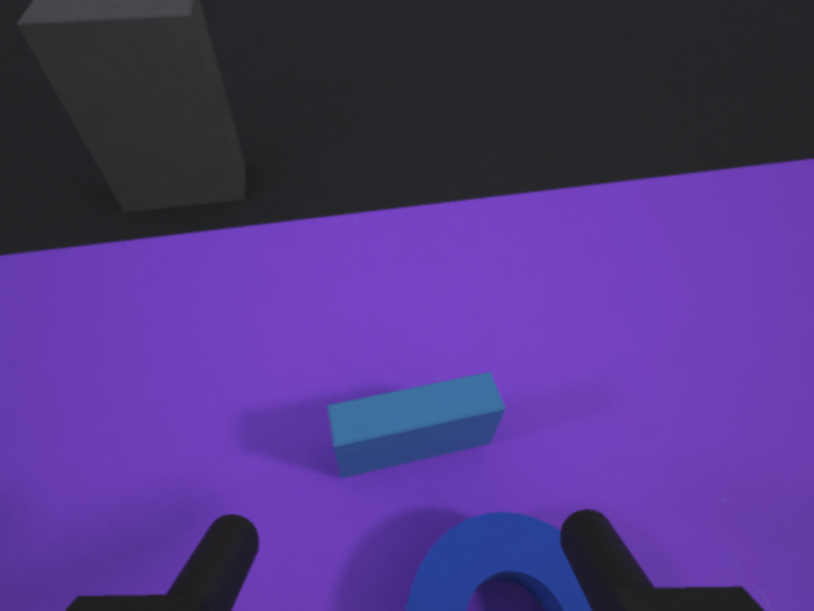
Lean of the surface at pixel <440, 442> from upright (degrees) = 0
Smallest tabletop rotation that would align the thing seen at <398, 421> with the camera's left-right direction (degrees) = 14
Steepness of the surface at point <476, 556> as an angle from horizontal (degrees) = 0
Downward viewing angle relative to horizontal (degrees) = 52
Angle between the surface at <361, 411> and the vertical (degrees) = 90
